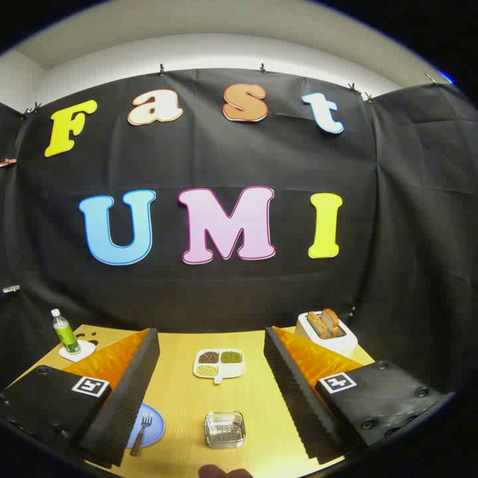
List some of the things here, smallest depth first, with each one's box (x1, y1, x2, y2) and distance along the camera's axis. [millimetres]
- white divided plate: [193, 349, 245, 384], 544 mm
- green bottle: [51, 309, 81, 355], 562 mm
- colorful letter cutout: [44, 100, 98, 157], 688 mm
- colorful letter cutout: [127, 90, 184, 125], 735 mm
- colorful letter cutout: [222, 84, 268, 122], 757 mm
- colorful letter cutout: [302, 92, 344, 134], 767 mm
- colorful letter cutout: [78, 190, 156, 266], 769 mm
- colorful letter cutout: [179, 187, 276, 264], 817 mm
- colorful letter cutout: [309, 193, 343, 258], 837 mm

